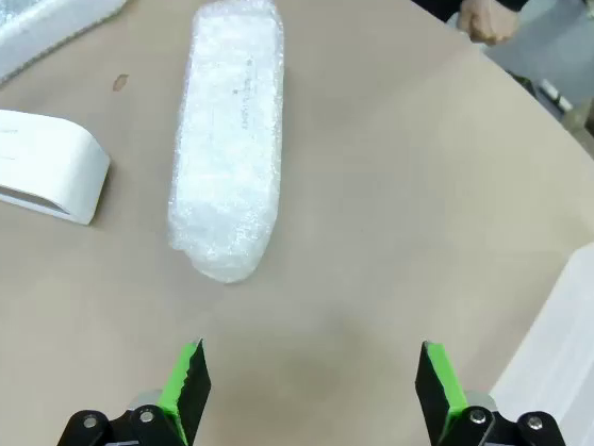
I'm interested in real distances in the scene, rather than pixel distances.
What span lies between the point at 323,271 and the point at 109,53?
0.807 ft

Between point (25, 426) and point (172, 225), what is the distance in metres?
0.203

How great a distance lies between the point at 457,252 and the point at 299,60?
19.1 cm

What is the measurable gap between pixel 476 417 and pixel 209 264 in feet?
0.476

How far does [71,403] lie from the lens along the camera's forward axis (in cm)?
21.4

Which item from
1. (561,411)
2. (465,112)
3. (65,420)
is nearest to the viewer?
(561,411)

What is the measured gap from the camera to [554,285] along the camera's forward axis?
27.4cm

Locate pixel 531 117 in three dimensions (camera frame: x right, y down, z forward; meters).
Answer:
(0.220, -0.101, 0.307)

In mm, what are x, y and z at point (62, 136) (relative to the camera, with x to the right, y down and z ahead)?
(-132, -50, 187)

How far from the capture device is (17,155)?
0.587ft

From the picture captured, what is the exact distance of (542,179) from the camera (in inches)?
11.56

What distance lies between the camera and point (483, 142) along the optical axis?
293 millimetres

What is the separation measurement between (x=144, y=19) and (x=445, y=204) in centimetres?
29.2

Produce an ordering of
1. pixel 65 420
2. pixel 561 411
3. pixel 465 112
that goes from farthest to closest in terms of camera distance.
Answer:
pixel 465 112 → pixel 65 420 → pixel 561 411

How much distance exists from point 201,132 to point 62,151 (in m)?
0.084

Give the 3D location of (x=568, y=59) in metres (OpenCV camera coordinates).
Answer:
(1.535, -0.946, 1.655)

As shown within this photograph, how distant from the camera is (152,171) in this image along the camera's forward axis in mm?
256

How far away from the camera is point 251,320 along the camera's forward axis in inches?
9.53

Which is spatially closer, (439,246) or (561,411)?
(561,411)

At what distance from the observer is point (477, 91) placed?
304 millimetres

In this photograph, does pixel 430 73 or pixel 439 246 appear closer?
pixel 439 246

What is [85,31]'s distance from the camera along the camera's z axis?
0.908ft
